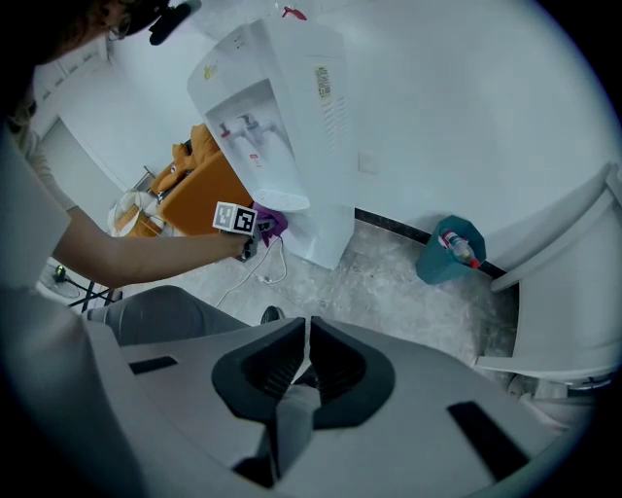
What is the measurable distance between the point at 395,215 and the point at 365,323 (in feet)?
1.829

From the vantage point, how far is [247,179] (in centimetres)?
43.6

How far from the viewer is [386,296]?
65.3 cm

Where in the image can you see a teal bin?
(452, 248)

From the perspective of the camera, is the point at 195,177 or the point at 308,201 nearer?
the point at 308,201

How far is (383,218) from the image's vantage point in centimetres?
76.7

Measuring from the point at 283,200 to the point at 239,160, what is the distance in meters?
0.181

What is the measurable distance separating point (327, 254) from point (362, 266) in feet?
0.815

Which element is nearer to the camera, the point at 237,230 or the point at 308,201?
the point at 237,230

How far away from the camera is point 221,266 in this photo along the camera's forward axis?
3.054 ft

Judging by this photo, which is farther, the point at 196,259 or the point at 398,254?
the point at 398,254

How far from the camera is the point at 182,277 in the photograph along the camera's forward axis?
0.966 m

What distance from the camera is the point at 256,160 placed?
369mm

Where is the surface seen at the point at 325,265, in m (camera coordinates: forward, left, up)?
(0.745, -0.066, -0.107)

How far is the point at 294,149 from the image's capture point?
0.261 m

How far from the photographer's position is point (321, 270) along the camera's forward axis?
0.779 meters

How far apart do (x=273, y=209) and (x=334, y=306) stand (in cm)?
53.1

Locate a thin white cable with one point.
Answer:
[251,272]

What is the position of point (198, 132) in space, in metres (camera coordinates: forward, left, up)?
(0.651, 0.716, 0.703)
